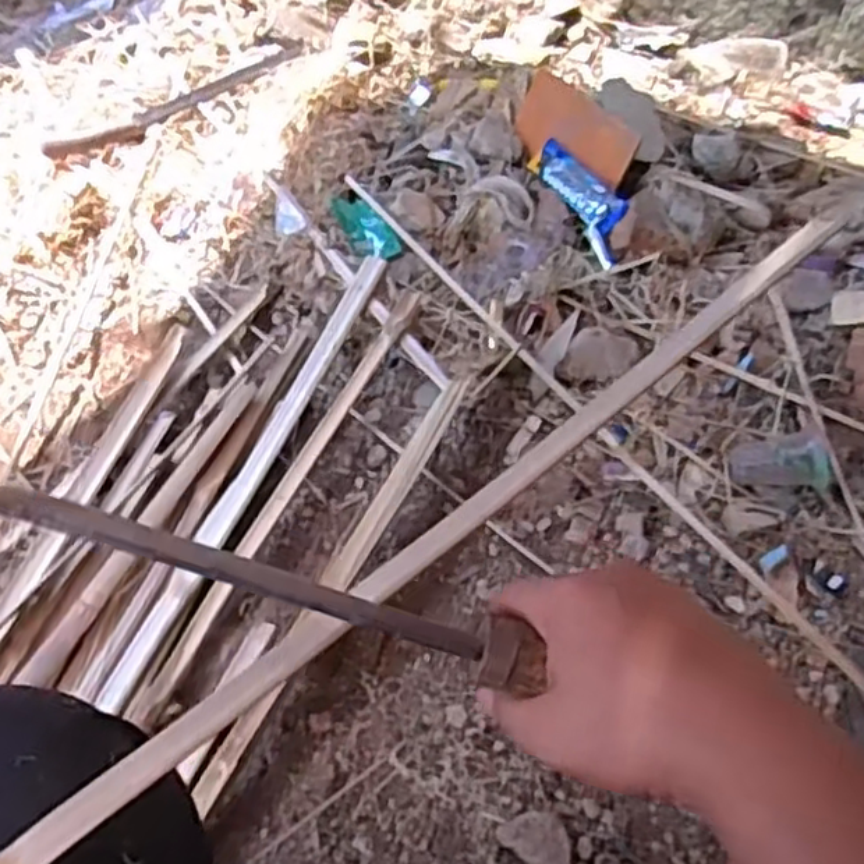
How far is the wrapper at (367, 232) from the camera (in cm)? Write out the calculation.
Opposite edges: (336, 197), (392, 260)
True size: about 10.7 cm
Size in pixels = sqrt((392 - 336)^2 + (260 - 197)^2) = 84 px
Focal length: about 900 px
Depth = focal length * true size / size in pixels = 900 * 10.7 / 84 = 114.6 cm
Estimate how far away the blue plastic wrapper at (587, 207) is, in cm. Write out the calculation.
Opposite edges: (540, 154), (615, 262)
True size: about 16.1 cm
Size in pixels = sqrt((615 - 540)^2 + (262 - 154)^2) = 131 px
Depth = focal length * true size / size in pixels = 900 * 16.1 / 131 = 110.6 cm
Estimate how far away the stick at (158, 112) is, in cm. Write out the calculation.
Opposite edges: (46, 156), (299, 55)
True size: about 39.0 cm
Size in pixels = sqrt((299 - 46)^2 + (156 - 55)^2) = 272 px
Depth = focal length * true size / size in pixels = 900 * 39.0 / 272 = 129.0 cm
